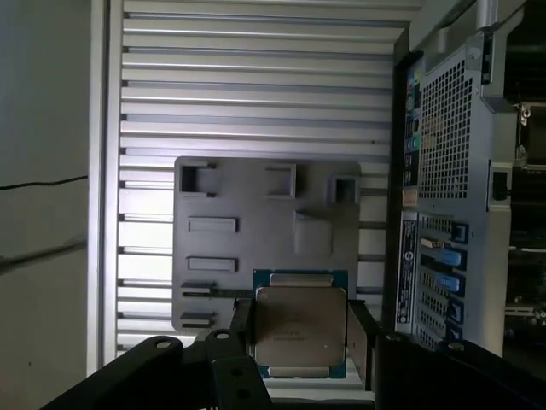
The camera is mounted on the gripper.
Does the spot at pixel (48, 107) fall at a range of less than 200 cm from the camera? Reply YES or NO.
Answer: YES
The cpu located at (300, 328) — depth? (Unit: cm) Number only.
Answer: 15.7
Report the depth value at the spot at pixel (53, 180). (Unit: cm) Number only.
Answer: 124.8
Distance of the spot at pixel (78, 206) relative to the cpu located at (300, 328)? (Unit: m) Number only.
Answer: 1.322
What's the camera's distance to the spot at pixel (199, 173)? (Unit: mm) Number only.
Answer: 395
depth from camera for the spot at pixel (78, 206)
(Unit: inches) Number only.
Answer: 49.2
